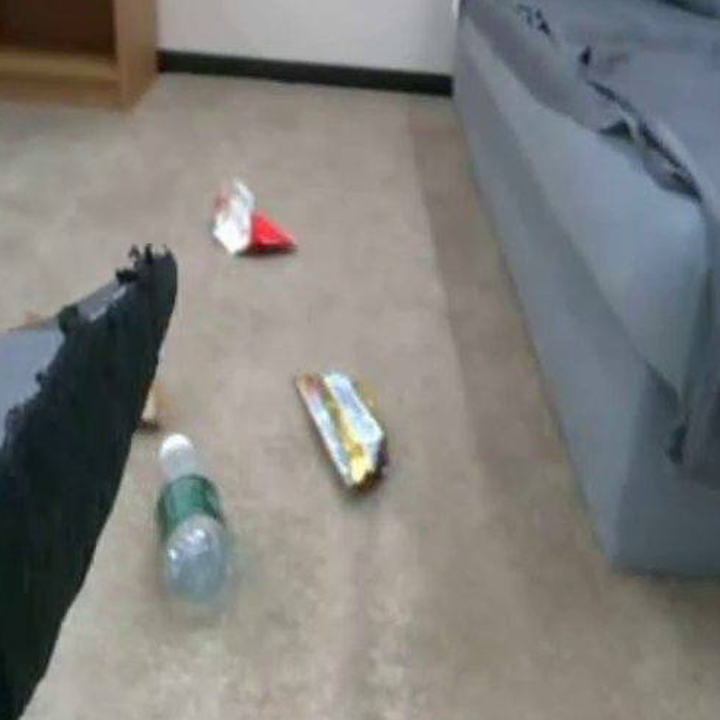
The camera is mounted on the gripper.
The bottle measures 0.055 m across.
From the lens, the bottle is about 0.607 m away.
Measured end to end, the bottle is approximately 0.149 m.
